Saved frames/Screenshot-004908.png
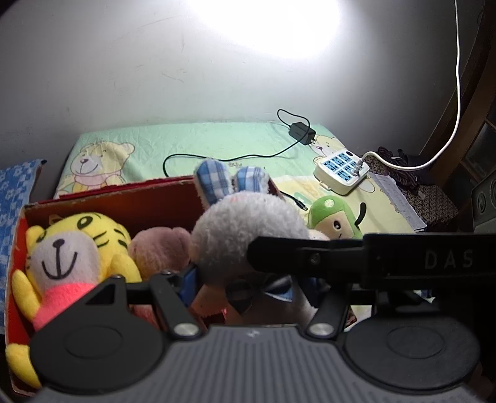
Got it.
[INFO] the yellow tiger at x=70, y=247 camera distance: 142mm.
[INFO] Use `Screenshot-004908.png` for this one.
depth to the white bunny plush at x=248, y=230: 115mm.
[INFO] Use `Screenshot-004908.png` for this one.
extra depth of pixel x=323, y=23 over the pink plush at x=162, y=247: 282mm.
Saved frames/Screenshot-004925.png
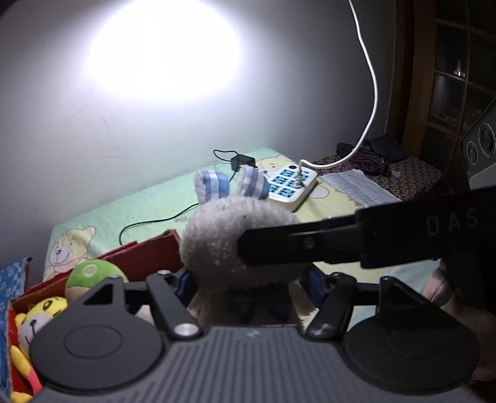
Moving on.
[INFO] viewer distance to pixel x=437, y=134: 1044mm.
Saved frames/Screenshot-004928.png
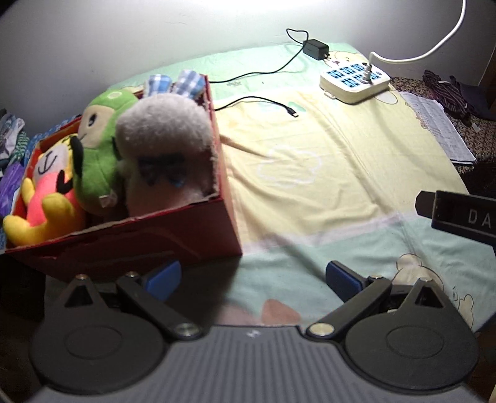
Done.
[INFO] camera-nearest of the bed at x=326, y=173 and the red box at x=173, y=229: The red box.
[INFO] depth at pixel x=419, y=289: 72mm.
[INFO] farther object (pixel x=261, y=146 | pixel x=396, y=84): Pixel x=396, y=84.
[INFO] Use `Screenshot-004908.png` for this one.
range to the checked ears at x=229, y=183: 160mm.
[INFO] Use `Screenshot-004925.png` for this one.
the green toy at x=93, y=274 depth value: 170mm.
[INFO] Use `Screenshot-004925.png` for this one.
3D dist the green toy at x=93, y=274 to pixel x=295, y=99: 821mm.
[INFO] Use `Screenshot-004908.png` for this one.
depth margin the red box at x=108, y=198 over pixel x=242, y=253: 85mm.
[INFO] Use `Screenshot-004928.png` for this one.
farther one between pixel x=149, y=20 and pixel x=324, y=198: Pixel x=149, y=20.
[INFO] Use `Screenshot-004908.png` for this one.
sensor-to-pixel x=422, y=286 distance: 62mm.
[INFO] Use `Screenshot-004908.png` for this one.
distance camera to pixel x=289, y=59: 547mm.
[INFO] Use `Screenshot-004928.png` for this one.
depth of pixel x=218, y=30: 496mm.
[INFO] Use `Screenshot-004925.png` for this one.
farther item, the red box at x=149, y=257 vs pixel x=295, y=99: Pixel x=295, y=99.
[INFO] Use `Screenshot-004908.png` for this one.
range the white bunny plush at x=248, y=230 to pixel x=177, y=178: 149mm.
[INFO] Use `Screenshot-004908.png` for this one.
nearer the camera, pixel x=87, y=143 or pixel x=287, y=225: Pixel x=287, y=225.
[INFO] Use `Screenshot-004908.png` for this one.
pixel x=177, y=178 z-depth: 234mm.
